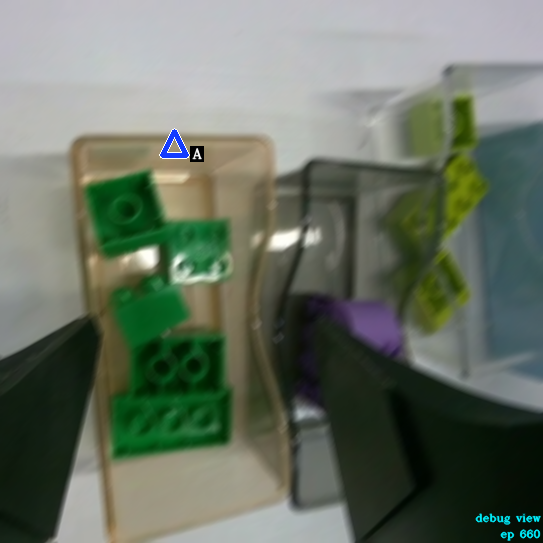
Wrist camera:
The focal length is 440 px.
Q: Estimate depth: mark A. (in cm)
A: 17.0 centimeters
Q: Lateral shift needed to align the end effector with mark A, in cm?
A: Left 1.2 centimeters
